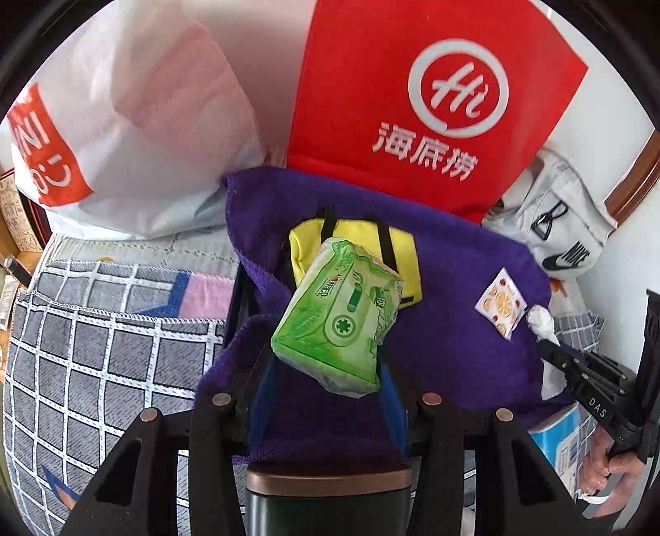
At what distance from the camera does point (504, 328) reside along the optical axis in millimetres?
216

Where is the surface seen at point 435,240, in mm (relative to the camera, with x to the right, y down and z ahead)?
(111, -47, 237)

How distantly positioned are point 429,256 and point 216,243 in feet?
0.642

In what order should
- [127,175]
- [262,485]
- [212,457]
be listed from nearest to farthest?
[212,457]
[262,485]
[127,175]

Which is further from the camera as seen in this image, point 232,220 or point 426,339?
point 426,339

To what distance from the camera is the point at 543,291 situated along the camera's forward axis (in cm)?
22.4

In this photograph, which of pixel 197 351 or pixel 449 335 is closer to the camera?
pixel 197 351

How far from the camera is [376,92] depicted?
0.137m

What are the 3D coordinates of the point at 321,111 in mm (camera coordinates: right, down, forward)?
(-4, -130, 156)

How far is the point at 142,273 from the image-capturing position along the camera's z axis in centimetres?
16.2

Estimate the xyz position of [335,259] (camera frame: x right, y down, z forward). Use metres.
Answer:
(0.005, -0.014, 0.128)

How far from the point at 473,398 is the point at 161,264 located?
0.282 m

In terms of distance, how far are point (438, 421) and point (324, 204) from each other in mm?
174

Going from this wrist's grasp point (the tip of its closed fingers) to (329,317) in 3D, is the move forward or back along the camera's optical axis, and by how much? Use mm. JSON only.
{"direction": "back", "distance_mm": 21}

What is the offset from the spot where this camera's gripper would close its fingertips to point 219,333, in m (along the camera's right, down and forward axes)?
(-0.072, -0.003, 0.030)

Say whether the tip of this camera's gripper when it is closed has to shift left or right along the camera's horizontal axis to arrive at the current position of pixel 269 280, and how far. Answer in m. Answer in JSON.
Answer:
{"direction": "left", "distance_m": 0.034}

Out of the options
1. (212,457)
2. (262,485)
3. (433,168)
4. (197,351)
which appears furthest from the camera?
(433,168)

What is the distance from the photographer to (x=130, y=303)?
15.0cm

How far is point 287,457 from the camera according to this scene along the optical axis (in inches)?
3.86

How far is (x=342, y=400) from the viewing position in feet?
0.505

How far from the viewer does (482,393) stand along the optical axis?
0.591 feet

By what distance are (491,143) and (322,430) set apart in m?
0.257

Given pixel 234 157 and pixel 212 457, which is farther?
pixel 234 157

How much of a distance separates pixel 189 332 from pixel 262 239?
8.2cm

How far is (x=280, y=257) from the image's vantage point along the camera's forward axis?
164mm

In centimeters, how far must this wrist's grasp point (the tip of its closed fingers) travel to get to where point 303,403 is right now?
4.3

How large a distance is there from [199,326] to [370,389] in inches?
4.80
